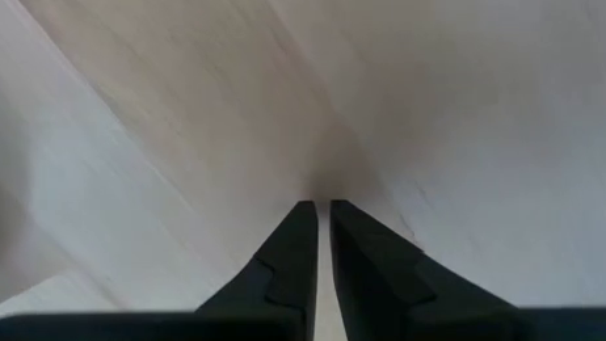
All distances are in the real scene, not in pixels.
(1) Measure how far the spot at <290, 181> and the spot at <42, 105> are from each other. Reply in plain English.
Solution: Straight-line distance, the spot at <290, 181> to the spot at <42, 105>: 6.6 cm.
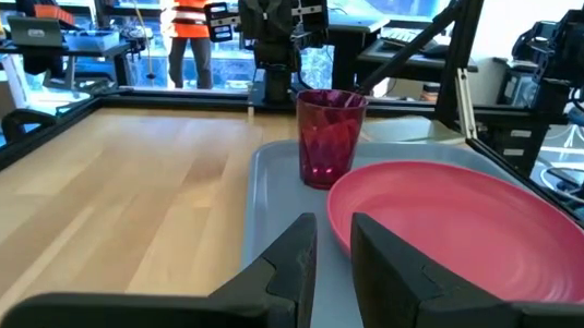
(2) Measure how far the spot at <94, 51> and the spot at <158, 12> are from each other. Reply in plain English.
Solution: Straight-line distance, the spot at <94, 51> to the spot at <158, 12>: 143.7 cm.
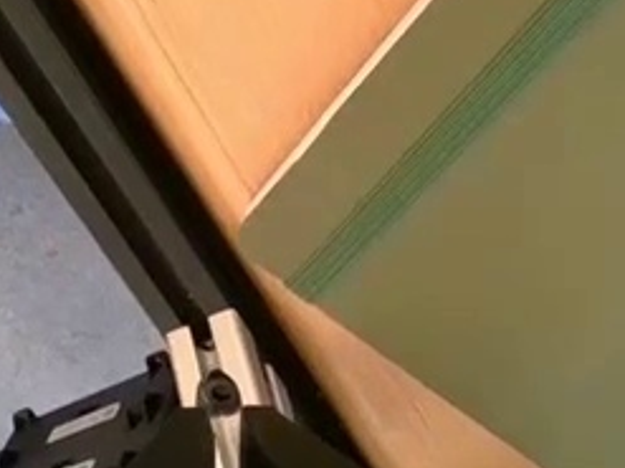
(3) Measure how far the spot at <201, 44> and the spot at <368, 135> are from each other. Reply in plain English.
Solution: Straight-line distance, the spot at <201, 44> to the spot at <368, 135>: 3.9 cm.
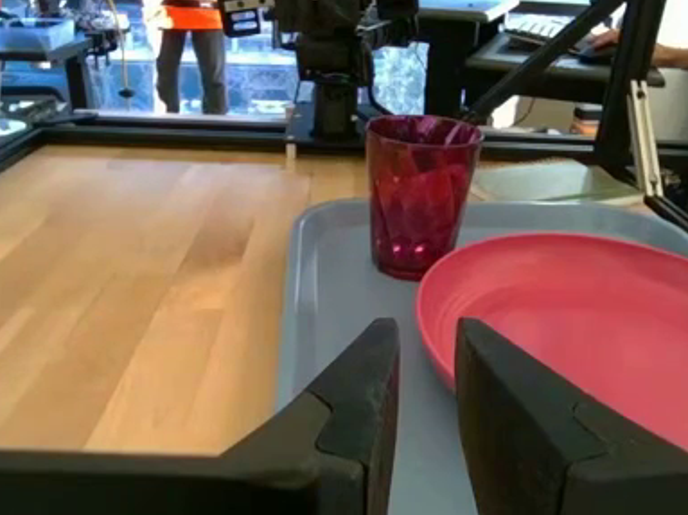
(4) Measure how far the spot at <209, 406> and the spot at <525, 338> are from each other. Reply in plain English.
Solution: Straight-line distance, the spot at <209, 406> to the spot at <525, 338>: 20.1 cm.
